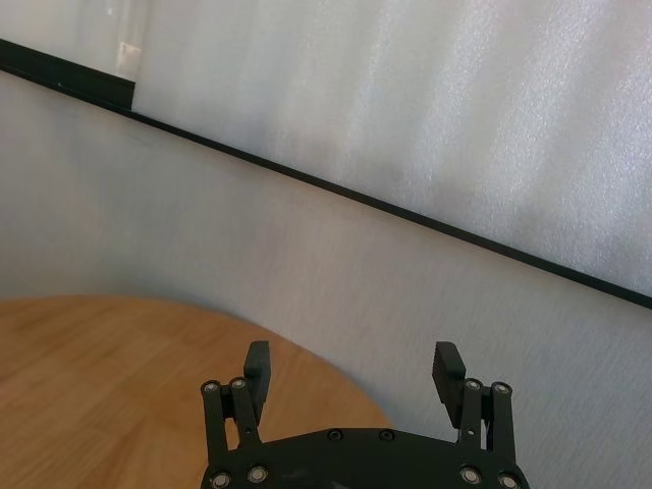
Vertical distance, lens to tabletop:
30.3 cm
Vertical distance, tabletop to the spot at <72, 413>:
0.0 cm
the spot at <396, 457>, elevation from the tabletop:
23.4 cm
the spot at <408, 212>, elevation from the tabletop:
24.6 cm
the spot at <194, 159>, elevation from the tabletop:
21.2 cm
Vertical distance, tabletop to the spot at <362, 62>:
40.2 cm
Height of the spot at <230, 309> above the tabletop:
0.0 cm
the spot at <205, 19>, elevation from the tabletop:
41.1 cm
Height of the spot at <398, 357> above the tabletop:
5.4 cm
